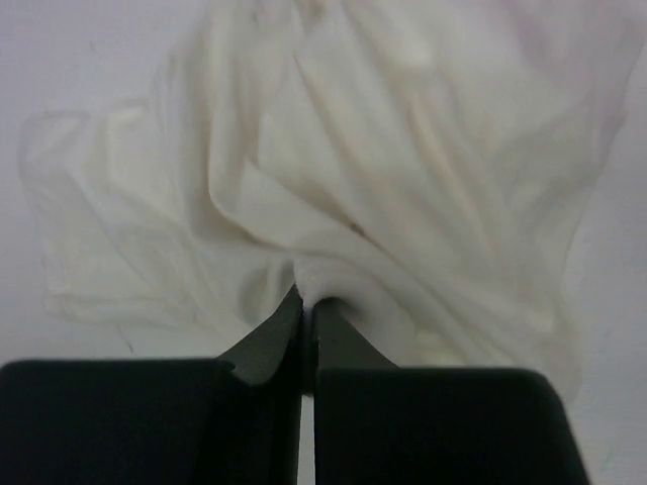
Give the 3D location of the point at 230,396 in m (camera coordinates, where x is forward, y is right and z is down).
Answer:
(0.043, -0.011, 0.017)

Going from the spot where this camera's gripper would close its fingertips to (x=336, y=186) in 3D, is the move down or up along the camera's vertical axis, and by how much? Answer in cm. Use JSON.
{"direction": "up", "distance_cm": 6.0}

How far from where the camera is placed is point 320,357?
0.270ft

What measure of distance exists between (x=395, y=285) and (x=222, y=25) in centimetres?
19.1

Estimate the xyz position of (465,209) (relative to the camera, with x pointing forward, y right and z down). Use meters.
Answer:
(0.232, 0.080, -0.021)

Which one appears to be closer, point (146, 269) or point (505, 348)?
point (505, 348)

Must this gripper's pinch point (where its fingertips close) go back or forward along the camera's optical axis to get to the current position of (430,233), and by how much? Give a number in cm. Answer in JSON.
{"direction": "forward", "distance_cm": 8.6}

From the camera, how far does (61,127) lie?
0.276 meters

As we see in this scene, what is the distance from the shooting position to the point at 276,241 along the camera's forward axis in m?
0.250

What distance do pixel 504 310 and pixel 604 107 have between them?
0.128 meters

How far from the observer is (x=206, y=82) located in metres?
0.248

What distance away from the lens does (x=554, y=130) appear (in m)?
0.222

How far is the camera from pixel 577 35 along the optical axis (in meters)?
0.216

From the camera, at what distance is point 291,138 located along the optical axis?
0.799 feet

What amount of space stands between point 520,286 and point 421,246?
6.7 cm

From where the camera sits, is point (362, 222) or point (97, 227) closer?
point (362, 222)

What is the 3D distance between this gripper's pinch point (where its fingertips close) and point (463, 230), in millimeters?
126

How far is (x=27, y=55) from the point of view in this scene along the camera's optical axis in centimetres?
27.2

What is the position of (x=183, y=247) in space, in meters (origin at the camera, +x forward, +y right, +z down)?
(0.272, -0.101, 0.001)

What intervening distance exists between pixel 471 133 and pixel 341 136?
0.251ft

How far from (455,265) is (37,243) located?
30.3 cm

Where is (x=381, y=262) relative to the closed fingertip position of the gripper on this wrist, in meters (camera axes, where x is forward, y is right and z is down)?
(0.082, 0.038, -0.015)

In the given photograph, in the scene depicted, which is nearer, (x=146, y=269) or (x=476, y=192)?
(x=476, y=192)

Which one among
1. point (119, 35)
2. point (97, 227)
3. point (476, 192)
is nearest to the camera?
point (476, 192)

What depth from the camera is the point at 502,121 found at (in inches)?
8.79

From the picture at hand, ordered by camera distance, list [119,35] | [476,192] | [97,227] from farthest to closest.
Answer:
[97,227] → [119,35] → [476,192]

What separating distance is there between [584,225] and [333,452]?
0.257 metres
